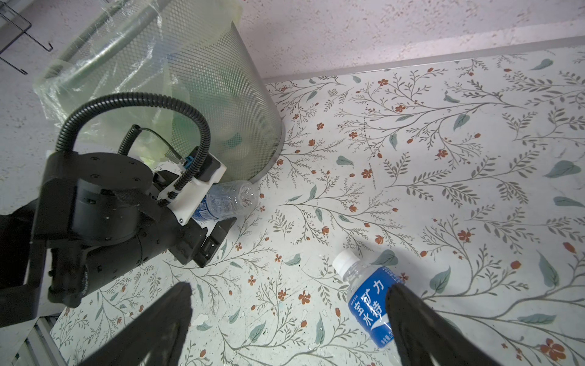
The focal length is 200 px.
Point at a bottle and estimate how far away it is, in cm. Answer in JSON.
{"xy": [370, 278], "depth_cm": 21.8}
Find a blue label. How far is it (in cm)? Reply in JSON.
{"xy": [366, 304], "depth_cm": 20.9}
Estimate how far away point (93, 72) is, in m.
0.20
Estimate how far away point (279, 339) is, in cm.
28.3
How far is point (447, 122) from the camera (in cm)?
32.5
